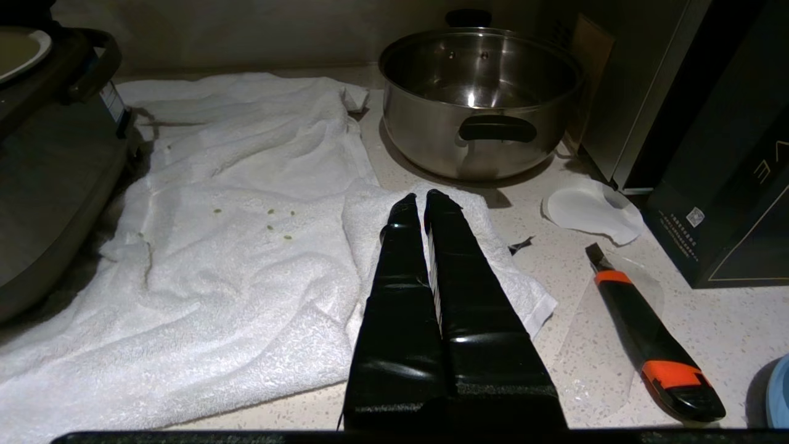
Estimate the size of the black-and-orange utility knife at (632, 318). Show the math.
Real size ≈ 17.6 cm
Edge pixels: (585, 249), (702, 421)
Size in pixels = √((702 − 585)² + (421 − 249)²) = 208 px
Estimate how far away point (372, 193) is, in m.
0.43
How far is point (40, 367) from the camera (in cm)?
32.2
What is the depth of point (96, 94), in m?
0.41
